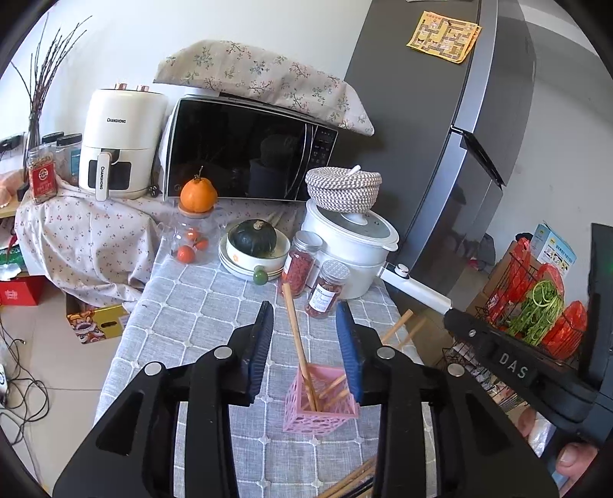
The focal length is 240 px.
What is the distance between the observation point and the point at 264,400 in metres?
0.309

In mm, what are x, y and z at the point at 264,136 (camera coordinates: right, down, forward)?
(-108, -291, 549)

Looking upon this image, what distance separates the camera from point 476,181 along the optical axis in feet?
2.074

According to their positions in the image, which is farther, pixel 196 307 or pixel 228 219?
pixel 228 219

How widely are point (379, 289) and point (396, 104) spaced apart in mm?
622

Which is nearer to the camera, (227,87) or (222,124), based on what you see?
(227,87)

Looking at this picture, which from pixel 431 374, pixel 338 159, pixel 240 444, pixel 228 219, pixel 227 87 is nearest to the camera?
pixel 431 374

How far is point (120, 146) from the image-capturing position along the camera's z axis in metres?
0.403

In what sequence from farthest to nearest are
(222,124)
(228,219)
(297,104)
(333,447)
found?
(228,219), (297,104), (222,124), (333,447)

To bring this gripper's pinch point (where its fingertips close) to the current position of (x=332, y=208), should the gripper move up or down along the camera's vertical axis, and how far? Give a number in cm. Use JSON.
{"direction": "up", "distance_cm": 12.6}

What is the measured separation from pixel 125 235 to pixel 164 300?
0.777 feet

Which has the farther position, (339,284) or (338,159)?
(338,159)

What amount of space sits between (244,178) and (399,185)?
0.473 metres

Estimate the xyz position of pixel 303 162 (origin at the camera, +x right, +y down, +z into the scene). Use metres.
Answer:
(-0.008, -0.251, 0.639)

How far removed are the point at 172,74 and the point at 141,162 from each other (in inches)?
10.54

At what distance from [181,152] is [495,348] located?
61.2 cm

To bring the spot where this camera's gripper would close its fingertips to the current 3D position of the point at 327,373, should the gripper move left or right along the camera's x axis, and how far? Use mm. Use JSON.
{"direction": "right", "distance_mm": 29}

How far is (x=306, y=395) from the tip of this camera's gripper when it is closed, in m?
0.190

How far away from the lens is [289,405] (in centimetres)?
28.2

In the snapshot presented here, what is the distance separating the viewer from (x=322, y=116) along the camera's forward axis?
0.566 metres

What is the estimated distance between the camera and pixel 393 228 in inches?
23.02

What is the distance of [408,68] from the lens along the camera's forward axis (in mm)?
576

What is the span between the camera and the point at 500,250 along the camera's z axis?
2.068 m

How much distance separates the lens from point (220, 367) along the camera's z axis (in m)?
0.069

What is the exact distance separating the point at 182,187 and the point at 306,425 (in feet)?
1.833

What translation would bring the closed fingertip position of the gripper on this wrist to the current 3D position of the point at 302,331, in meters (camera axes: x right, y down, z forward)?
(-0.007, 0.130, 0.331)

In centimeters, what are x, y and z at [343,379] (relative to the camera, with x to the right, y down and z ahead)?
(5.0, 17.4, 28.3)
